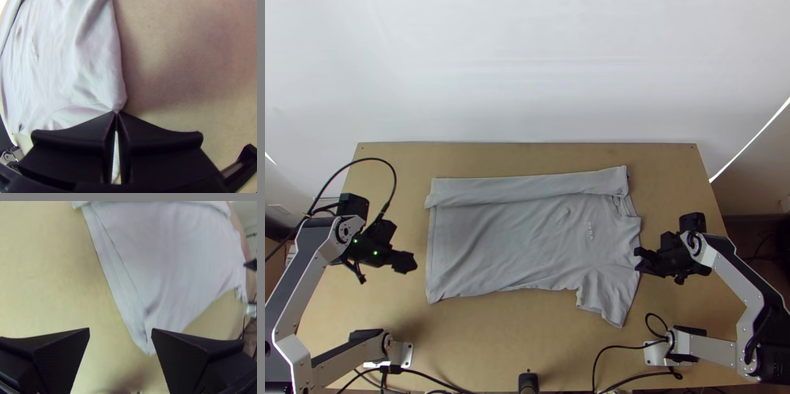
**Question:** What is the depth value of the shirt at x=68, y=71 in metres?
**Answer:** 0.126 m.

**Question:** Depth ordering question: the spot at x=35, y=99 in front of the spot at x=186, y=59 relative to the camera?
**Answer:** No.

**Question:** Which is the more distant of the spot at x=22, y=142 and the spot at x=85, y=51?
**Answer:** The spot at x=22, y=142.

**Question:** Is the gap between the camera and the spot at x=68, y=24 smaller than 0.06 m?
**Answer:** No.

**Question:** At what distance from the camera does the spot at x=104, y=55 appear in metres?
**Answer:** 0.100 m.

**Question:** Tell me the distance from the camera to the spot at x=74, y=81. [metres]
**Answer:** 0.118 m.

